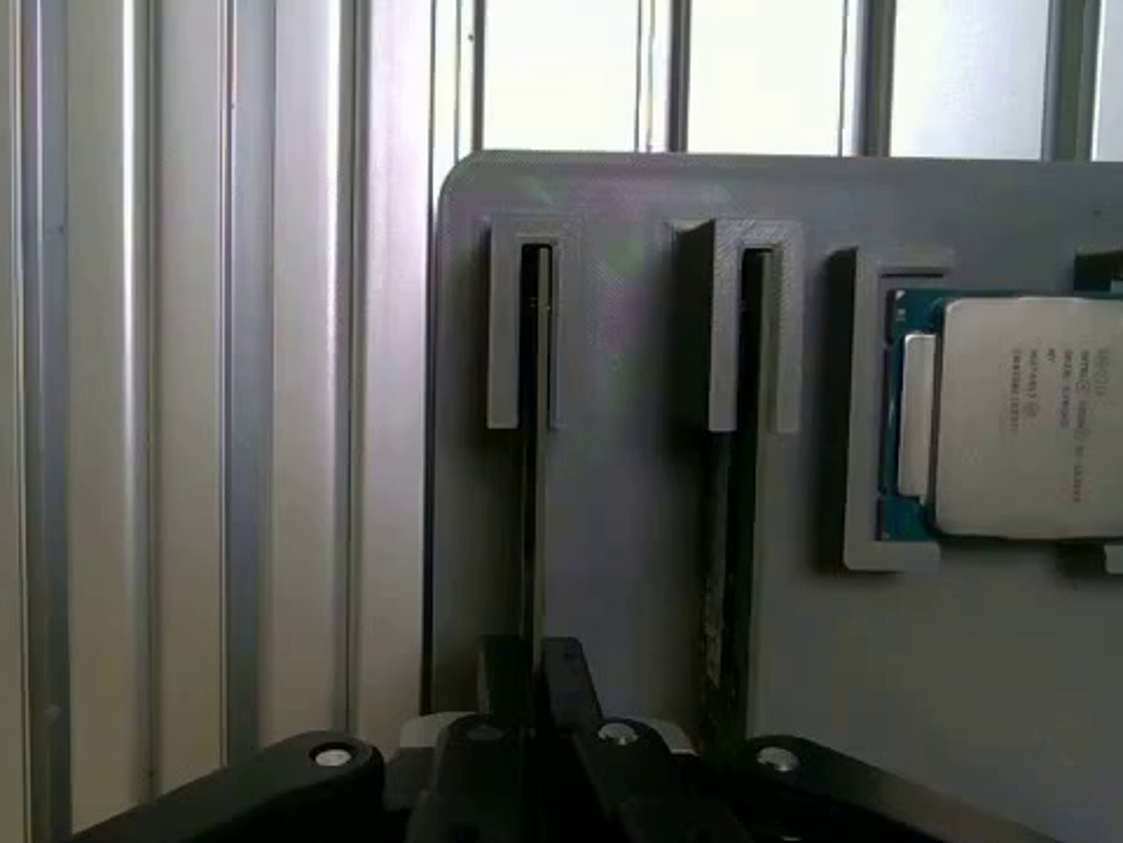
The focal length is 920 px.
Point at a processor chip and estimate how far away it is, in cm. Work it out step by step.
Location: (1046, 378)
Endpoints: (1037, 537), (1049, 298)
Apparent span = √((1049 − 1037)² + (537 − 298)²) = 239 px
True span ≈ 4.2 cm
Distance = focal length × true span ÷ apparent span = 920 × 4.2 ÷ 239 = 16.2 cm
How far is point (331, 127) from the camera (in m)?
0.18
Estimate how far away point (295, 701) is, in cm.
18.4
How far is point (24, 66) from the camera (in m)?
0.18
